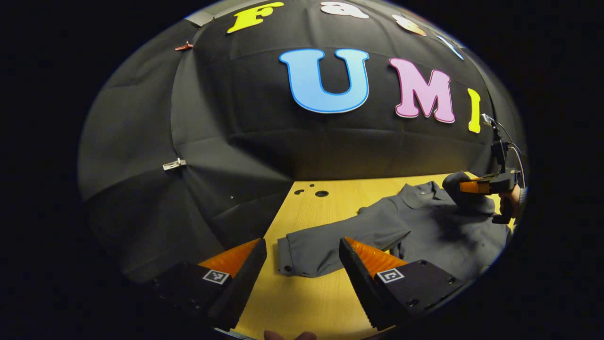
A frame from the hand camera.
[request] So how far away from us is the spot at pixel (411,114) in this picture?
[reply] That's 44.1 cm.
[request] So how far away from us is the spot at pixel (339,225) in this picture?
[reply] That's 36.6 cm.
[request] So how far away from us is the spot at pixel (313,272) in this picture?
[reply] That's 23.6 cm.
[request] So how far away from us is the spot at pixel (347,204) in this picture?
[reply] That's 49.7 cm.
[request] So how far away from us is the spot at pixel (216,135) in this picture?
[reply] That's 54.1 cm.
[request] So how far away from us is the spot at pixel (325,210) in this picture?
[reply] That's 47.7 cm.
